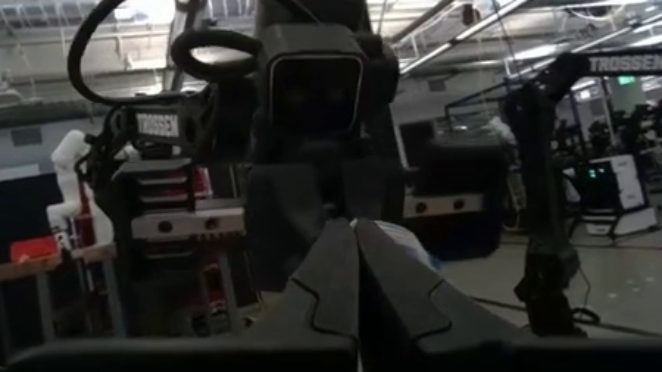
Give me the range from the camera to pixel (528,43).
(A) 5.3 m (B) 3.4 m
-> A
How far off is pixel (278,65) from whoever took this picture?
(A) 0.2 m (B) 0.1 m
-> A
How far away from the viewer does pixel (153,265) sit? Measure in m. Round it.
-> 0.2 m
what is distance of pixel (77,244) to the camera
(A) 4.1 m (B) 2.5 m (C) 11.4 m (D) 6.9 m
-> B
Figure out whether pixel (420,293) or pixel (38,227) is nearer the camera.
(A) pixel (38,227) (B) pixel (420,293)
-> B
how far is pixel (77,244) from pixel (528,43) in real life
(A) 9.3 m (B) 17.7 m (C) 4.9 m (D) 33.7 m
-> C
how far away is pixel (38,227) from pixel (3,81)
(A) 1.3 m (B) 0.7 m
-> A
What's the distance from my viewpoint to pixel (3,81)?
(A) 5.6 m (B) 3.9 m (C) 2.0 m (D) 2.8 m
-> B
